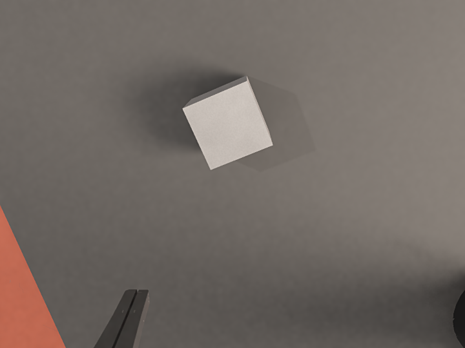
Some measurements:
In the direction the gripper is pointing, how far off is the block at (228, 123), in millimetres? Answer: About 116 mm
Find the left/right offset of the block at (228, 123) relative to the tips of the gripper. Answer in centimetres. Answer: Right 2.3 cm
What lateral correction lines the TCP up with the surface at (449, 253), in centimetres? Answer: Right 17.6 cm
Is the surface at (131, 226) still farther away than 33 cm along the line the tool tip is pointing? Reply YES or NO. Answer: NO
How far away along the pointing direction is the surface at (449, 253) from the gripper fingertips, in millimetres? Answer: About 150 mm
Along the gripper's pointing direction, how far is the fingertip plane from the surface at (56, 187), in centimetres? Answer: About 15.3 cm
